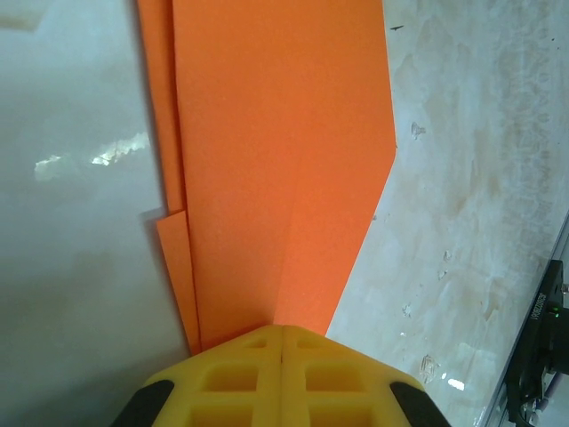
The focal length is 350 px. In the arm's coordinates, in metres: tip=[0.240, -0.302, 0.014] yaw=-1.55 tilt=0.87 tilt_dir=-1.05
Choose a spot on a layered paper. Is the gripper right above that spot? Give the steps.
Layered paper: at (275, 159)
Spot straight below the gripper: (270, 339)
Offset right in the picture ≈ 0.000 m
Offset up in the picture ≈ 0.049 m
Picture right, in the arm's axes = (cos(yaw), sin(yaw)) = (cos(-1.55), sin(-1.55)) = (0.021, -1.000)
Picture up, in the arm's axes = (-sin(yaw), cos(yaw)) = (1.000, 0.021)
Move = offset right * picture right + offset up * picture up = 0.000 * (0.021, -1.000) + 0.049 * (1.000, 0.021) = (0.049, 0.001) m
Goal = tip + move = (0.240, -0.302) + (0.049, 0.001) = (0.289, -0.301) m
Distance to move = sqrt(0.049^2 + 0.001^2) = 0.049 m
Lined up (within 0.02 m)? 0.049 >= 0.02, so no
